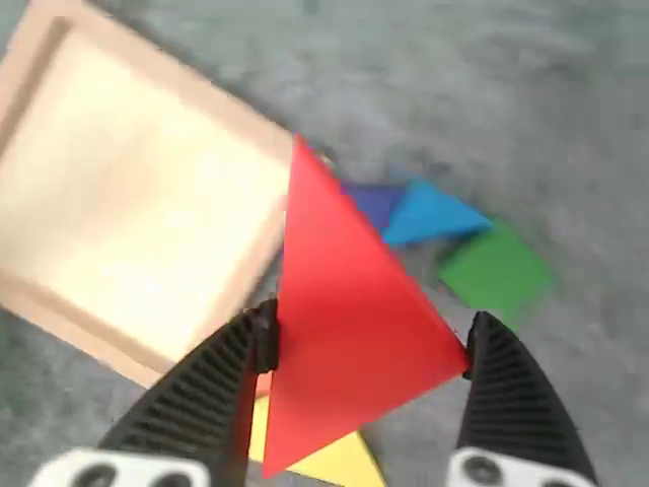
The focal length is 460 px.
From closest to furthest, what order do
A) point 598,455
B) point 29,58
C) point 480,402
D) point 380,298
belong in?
point 480,402 → point 380,298 → point 29,58 → point 598,455

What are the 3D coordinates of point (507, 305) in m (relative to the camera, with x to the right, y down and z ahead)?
(0.078, 0.028, 0.193)

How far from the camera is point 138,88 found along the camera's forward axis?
7.23 inches

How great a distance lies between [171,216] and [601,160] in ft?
0.590

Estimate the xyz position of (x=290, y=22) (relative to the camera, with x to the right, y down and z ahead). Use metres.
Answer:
(-0.011, -0.085, 0.183)

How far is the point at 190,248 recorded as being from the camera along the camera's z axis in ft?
0.636

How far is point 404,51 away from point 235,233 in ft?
0.330

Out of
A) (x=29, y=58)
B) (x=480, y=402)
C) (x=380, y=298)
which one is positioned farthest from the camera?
(x=29, y=58)

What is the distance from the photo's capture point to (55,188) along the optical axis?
0.625ft

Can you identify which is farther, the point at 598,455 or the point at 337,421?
the point at 598,455

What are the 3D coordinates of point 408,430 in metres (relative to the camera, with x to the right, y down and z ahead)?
(0.041, 0.088, 0.212)

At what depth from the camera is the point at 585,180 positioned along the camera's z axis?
19.3 cm

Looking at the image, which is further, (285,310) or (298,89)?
(298,89)

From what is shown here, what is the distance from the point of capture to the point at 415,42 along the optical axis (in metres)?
0.184

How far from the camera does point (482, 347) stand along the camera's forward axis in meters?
0.104

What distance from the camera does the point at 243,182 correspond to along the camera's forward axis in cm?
18.9

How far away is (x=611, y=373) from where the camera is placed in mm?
207

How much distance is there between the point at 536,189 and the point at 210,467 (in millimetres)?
171

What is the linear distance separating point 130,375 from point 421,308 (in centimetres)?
14.4

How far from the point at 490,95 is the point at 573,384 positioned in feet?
0.435

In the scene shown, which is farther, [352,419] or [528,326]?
[528,326]

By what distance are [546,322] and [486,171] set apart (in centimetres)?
7.2

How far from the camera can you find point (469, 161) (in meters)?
0.192
